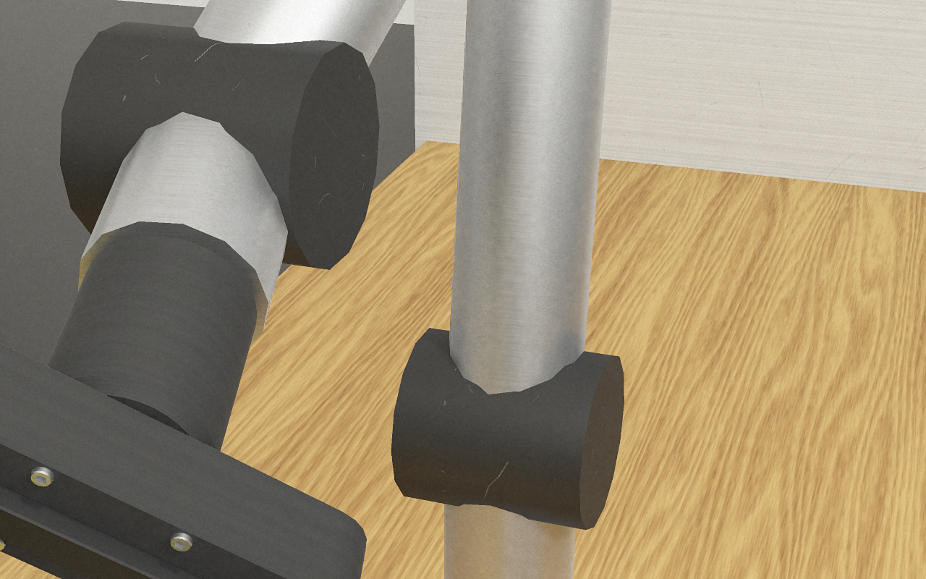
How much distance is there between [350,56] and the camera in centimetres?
46.0

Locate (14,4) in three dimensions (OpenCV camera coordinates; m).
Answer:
(-1.431, -0.909, 5.028)

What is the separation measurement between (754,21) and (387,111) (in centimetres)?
265.8

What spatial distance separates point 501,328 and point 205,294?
190 mm

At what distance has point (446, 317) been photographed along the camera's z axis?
3.732 feet

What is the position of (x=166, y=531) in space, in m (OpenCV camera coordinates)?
(-0.066, 0.054, 0.350)

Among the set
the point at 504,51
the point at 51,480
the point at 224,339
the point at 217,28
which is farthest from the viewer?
the point at 504,51

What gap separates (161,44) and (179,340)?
11.5 centimetres

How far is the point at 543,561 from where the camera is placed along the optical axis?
59.8 cm

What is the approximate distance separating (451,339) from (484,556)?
0.277ft

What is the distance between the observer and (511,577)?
1.961 feet

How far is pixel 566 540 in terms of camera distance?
23.78 inches

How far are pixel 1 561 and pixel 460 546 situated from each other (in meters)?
0.350

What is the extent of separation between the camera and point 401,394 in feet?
1.904

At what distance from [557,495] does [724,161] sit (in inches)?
35.71

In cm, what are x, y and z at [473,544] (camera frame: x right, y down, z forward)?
(0.4, 9.7, 59.7)

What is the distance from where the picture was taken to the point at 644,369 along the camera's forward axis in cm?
106.1

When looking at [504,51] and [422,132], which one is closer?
[504,51]

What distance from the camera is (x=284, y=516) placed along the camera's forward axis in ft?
1.204

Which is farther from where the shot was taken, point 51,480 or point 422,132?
point 422,132

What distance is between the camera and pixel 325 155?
45.2 centimetres

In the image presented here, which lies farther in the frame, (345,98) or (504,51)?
(504,51)

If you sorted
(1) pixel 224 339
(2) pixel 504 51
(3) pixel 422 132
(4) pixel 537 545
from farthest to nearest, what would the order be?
(3) pixel 422 132
(4) pixel 537 545
(2) pixel 504 51
(1) pixel 224 339
